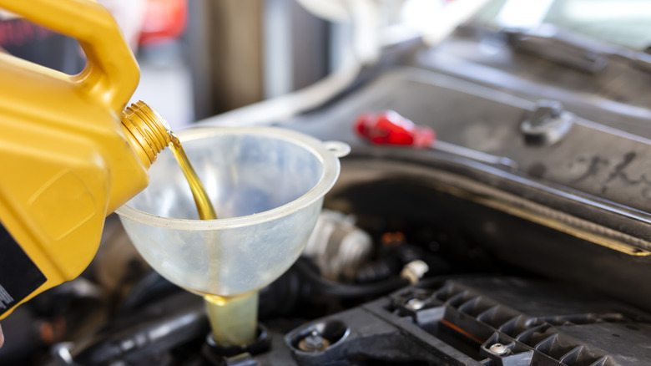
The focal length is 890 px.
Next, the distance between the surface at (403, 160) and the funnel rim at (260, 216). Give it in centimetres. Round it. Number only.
28

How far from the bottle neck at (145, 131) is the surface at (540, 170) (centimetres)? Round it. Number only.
34

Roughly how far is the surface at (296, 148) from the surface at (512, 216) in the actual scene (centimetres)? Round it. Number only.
20

